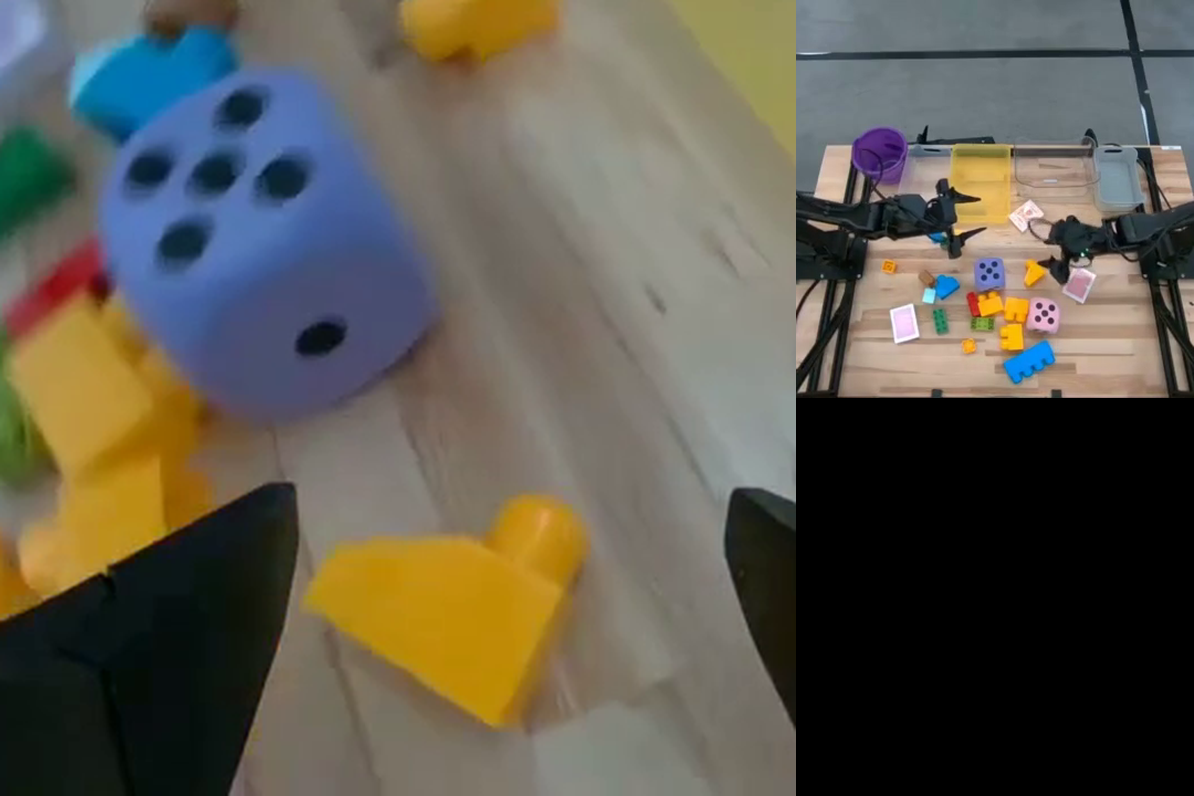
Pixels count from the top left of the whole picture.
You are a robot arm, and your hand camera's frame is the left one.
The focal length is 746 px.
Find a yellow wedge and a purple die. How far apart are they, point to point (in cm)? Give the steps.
Yellow wedge: pixel (450, 596), depth ≈ 19.5 cm
Purple die: pixel (254, 240), depth ≈ 19.6 cm
Difference in the image plane ≈ 10.7 cm
Depth difference = 19.6 - 19.5 = 0.1 cm
Straight-line distance = √(difference in the image plane² + depth difference²) = √(10.7² + 0.1²) = 10.7 cm
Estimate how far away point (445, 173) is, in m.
0.289
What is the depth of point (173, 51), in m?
0.309
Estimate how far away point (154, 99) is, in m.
0.301
